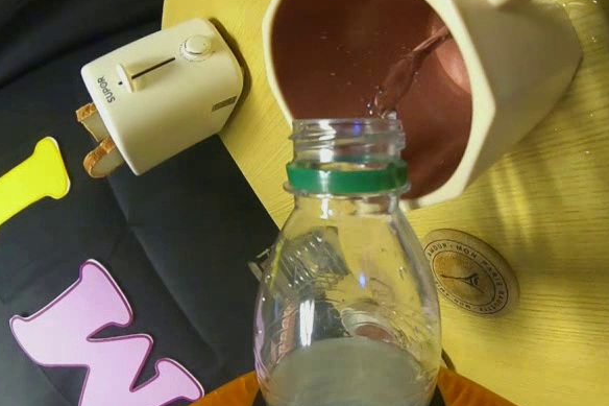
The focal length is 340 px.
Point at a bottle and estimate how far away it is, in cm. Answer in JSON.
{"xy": [347, 331], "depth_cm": 8.7}
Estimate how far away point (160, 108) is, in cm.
28.7
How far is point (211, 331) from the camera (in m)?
0.568
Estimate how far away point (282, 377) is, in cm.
9.2
